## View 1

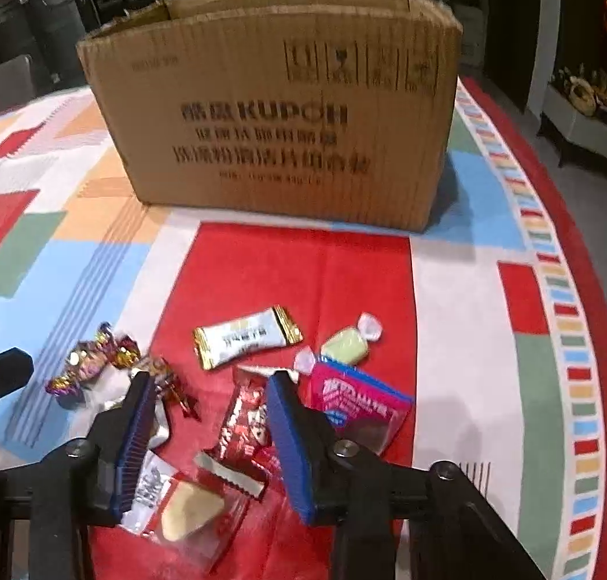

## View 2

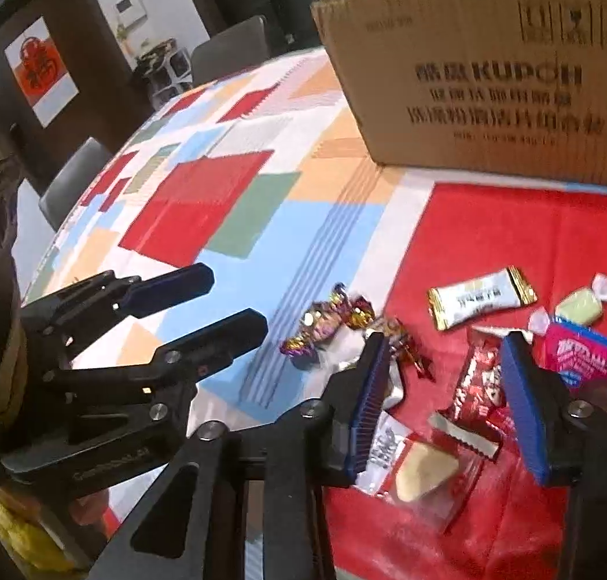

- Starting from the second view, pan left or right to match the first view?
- Right.
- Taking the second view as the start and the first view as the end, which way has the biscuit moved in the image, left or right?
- Left.
